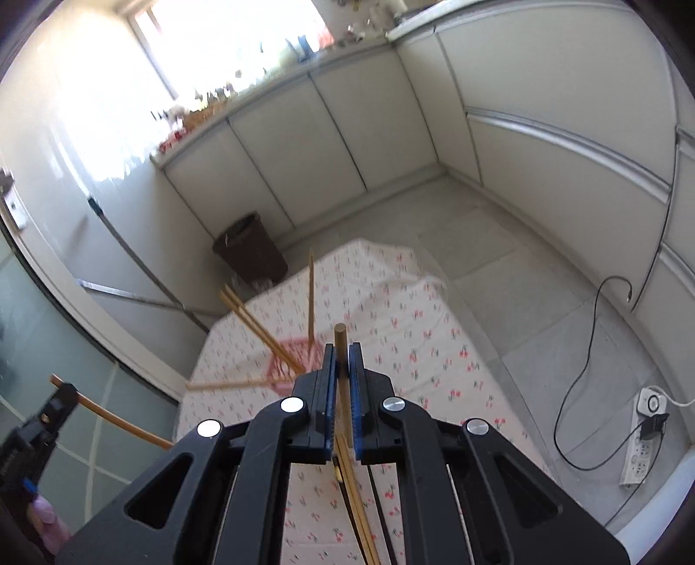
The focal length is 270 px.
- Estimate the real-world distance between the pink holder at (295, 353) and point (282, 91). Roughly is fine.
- 107 centimeters.
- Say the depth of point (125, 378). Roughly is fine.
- 43 centimeters.
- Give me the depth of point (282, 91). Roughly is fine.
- 89 centimeters.
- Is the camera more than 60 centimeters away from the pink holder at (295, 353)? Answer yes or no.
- No.
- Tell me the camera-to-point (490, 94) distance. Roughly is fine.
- 52 centimeters.
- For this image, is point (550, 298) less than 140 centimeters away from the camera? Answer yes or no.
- Yes.
